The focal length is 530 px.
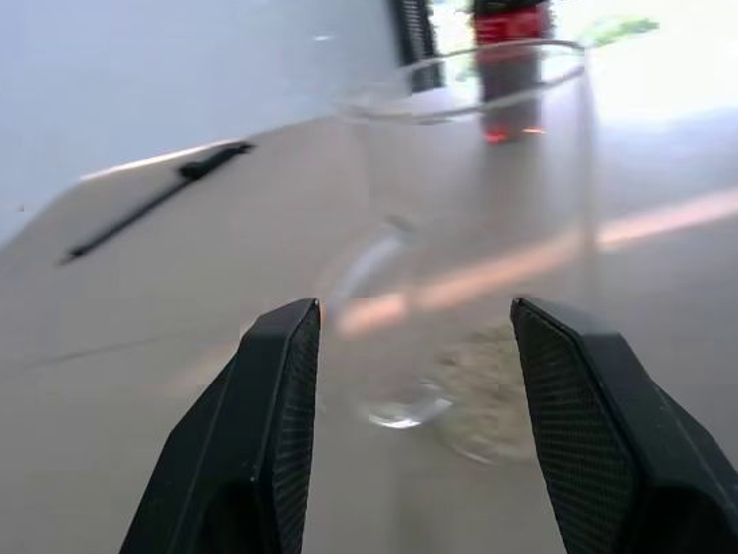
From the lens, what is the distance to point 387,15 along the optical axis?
842 millimetres

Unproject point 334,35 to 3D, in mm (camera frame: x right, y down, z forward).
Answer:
(-53, -380, 833)

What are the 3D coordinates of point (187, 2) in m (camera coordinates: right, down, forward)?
(-0.273, -0.416, 0.797)

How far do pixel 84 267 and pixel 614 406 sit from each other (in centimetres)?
45.8

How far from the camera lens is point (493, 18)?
373mm

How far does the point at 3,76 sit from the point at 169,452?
3.236ft

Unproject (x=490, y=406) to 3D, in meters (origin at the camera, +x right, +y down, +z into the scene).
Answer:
(0.042, 0.045, 0.184)

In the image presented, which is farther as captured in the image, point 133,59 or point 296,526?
point 133,59

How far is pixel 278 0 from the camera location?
80.3 cm

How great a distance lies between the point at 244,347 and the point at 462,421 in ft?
0.44

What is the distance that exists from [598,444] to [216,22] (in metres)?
0.88

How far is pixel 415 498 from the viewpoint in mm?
163

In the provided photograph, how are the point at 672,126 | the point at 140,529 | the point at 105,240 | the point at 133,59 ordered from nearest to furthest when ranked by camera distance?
1. the point at 140,529
2. the point at 672,126
3. the point at 105,240
4. the point at 133,59

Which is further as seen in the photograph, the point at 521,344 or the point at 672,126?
the point at 672,126

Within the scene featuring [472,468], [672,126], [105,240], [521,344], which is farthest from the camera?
[105,240]

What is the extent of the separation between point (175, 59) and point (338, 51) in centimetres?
25.2

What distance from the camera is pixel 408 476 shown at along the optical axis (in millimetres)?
174

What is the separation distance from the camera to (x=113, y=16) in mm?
803

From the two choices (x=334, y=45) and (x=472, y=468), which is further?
(x=334, y=45)

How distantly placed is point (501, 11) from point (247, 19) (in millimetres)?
556

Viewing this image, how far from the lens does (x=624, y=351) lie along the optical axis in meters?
0.07

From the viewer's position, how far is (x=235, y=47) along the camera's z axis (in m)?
0.81

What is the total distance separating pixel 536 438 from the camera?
0.298 feet
